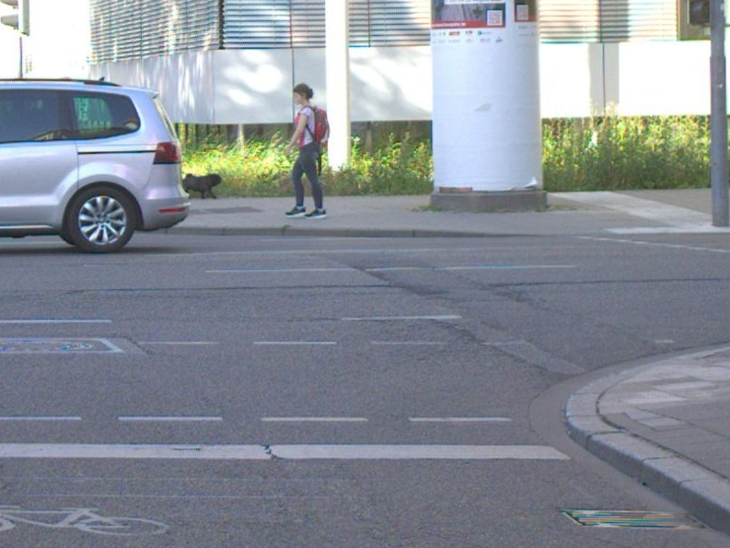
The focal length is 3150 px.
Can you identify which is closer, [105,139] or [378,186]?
[105,139]

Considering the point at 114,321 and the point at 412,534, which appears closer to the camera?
the point at 412,534

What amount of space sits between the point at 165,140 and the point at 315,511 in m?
18.8

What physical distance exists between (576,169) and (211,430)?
28803 millimetres

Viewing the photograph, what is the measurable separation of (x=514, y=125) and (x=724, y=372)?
2133cm

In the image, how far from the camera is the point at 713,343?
19.6 metres

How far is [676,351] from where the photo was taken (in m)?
19.0

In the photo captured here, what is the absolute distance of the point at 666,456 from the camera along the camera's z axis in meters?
13.7

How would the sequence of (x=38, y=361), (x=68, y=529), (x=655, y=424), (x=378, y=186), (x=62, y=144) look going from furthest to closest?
(x=378, y=186) > (x=62, y=144) > (x=38, y=361) > (x=655, y=424) > (x=68, y=529)

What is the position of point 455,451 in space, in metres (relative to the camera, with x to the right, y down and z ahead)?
(0.40, 0.79, 14.22)

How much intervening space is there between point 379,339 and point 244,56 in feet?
97.6

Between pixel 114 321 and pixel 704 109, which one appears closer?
pixel 114 321

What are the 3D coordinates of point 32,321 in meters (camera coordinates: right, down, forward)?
(-2.20, 0.32, 20.86)

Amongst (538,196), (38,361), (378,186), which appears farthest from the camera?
(378,186)

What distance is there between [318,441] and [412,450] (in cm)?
50

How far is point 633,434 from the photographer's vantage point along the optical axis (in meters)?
14.7

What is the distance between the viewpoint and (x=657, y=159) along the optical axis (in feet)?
141

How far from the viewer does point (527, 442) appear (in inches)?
576

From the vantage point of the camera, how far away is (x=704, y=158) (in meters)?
43.1

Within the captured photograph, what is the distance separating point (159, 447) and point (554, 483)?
1.98 m

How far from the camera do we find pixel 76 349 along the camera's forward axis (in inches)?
734

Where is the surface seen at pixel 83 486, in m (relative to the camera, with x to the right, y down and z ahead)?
(-1.13, 0.85, 12.66)

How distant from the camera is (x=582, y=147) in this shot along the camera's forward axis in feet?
144
